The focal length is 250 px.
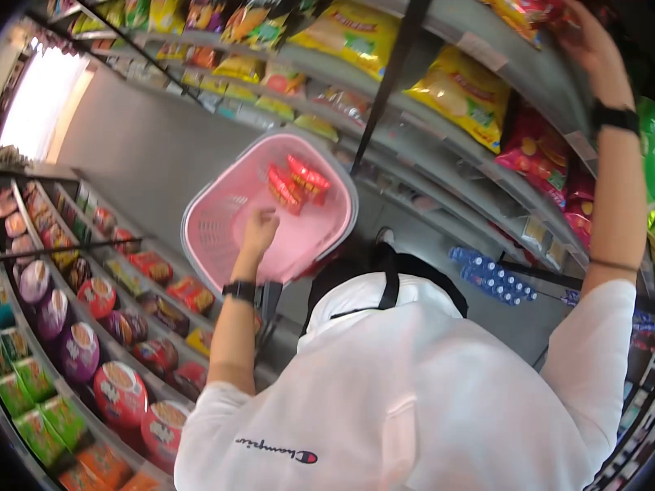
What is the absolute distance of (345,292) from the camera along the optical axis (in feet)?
1.405

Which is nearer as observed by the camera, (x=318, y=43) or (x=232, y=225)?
(x=318, y=43)

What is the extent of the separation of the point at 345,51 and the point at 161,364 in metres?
0.948

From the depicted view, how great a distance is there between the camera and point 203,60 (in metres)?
0.585

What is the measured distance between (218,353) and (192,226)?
381 millimetres

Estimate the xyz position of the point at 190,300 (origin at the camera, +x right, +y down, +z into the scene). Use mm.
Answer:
(-610, 248, 991)

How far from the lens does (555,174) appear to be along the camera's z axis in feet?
1.130

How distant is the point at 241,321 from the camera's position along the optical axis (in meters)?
0.355

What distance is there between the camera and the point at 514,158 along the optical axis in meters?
0.370

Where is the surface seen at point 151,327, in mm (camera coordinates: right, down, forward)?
(-629, 296, 705)

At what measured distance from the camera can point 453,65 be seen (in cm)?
33.1

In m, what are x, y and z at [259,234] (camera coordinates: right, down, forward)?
(-0.117, -0.019, 0.422)

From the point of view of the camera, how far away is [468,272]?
125.8 centimetres

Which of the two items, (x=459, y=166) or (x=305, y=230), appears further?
(x=305, y=230)

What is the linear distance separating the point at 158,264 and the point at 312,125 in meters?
0.973

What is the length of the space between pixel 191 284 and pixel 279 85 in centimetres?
96.0

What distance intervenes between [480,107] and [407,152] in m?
0.291

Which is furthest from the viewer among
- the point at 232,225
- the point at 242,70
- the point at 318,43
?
the point at 232,225

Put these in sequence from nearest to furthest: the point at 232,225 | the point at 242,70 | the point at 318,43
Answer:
1. the point at 318,43
2. the point at 242,70
3. the point at 232,225

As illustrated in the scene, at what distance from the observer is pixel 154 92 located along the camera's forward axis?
3.597ft

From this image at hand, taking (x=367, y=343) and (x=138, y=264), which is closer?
(x=367, y=343)

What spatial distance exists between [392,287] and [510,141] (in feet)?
1.267

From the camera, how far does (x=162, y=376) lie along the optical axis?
0.577 metres
